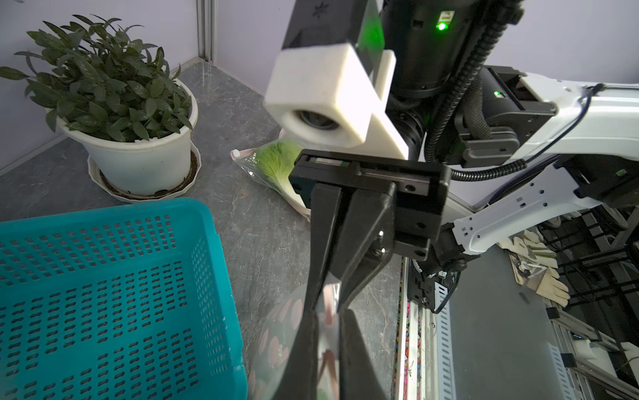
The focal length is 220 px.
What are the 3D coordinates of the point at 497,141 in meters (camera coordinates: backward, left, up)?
(-0.157, -0.123, 0.036)

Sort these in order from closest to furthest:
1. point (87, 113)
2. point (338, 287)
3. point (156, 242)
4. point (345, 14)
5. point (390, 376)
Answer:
point (345, 14), point (338, 287), point (87, 113), point (156, 242), point (390, 376)

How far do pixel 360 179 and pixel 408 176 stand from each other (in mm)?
27

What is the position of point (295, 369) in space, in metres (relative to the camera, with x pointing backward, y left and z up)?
(-0.064, 0.008, -0.046)

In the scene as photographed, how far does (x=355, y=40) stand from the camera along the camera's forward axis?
0.074 metres

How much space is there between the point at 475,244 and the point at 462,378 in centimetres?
27.6

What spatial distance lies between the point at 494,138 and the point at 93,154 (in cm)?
47.0

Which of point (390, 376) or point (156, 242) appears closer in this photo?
point (156, 242)

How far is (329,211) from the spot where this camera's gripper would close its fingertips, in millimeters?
50

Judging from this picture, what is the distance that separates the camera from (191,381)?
305 millimetres

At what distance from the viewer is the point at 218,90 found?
0.603 meters

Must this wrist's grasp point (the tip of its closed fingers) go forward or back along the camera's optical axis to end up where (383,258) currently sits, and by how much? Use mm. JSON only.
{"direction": "forward", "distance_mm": 46}

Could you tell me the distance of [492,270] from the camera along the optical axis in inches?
26.31

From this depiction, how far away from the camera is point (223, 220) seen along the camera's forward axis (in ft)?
1.423

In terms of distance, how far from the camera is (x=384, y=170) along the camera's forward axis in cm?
13.3

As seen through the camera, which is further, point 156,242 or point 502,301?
point 502,301

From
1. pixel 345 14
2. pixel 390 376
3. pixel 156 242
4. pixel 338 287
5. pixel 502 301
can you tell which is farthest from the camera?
pixel 502 301

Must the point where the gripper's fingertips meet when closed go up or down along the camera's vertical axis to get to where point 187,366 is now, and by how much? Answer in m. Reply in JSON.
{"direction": "down", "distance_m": 0.170}

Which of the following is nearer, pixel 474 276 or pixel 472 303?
pixel 472 303

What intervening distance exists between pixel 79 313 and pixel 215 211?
0.215 meters

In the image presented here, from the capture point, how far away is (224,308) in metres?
0.275

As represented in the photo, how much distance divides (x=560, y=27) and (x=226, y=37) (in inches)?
29.97

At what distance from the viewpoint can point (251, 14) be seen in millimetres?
564

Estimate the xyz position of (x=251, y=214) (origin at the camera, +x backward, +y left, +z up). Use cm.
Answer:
(-46.2, 14.5, -3.4)

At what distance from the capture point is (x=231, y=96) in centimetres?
61.0

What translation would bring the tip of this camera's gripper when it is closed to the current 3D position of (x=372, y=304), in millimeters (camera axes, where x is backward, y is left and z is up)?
(-373, -106, -160)

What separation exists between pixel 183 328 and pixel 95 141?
0.857ft
